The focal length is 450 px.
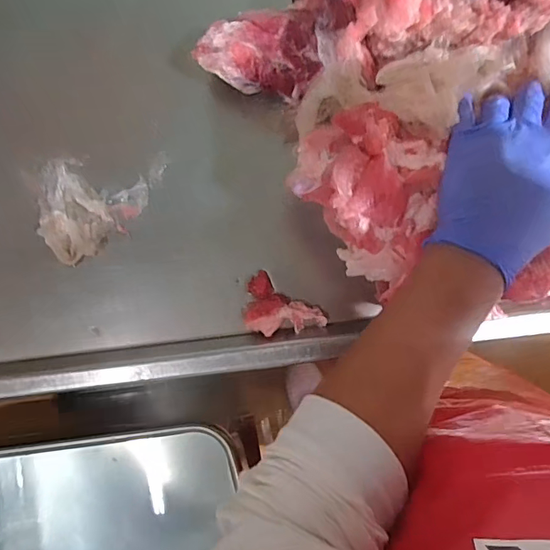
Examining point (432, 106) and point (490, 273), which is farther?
point (432, 106)

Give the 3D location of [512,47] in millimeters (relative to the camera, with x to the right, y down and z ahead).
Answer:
(215, -206, 417)

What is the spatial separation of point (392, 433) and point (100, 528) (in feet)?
3.713

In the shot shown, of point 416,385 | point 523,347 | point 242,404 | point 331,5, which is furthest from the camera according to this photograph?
point 523,347

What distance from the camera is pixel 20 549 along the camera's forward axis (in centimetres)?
108.3

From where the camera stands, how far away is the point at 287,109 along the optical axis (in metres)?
0.532

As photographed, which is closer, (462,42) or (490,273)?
(490,273)

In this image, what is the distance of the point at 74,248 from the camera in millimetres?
532

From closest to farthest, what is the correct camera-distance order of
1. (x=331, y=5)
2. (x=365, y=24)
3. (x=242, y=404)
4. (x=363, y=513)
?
(x=363, y=513), (x=365, y=24), (x=331, y=5), (x=242, y=404)

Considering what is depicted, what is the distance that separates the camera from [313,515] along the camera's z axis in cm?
25.1

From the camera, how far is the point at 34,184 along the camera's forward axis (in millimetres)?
544

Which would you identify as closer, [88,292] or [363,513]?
[363,513]

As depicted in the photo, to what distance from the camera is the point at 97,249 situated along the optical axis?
53.8cm

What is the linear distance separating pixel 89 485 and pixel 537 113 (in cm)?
117.3

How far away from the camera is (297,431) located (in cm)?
29.5

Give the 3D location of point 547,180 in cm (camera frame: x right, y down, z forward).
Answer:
(19.8, -6.9, 33.3)

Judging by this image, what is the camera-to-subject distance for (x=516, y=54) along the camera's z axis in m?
0.418

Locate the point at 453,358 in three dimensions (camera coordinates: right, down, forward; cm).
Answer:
(12.2, 5.7, 31.1)

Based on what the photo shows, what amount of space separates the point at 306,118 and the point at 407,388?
30.2cm

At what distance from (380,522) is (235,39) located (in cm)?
47.5

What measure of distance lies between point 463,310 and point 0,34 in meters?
0.594

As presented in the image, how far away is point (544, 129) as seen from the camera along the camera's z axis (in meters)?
0.353

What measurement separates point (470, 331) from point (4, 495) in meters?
1.174
